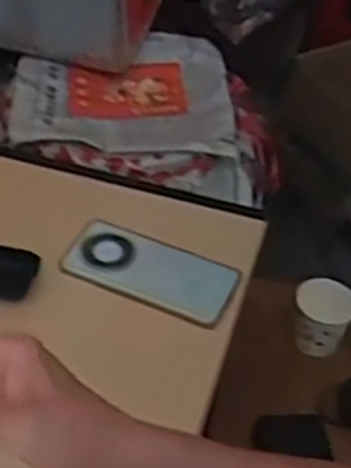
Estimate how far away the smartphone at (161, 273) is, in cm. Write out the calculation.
Edges: (74, 242), (229, 301)
True size parallel to the image plane ≈ 16.2 cm
Size in pixels = sqrt((229 - 74)^2 + (301 - 242)^2) = 166 px
Focal length ≈ 850 px
Depth = focal length * true size / size in pixels = 850 * 16.2 / 166 = 83.0 cm
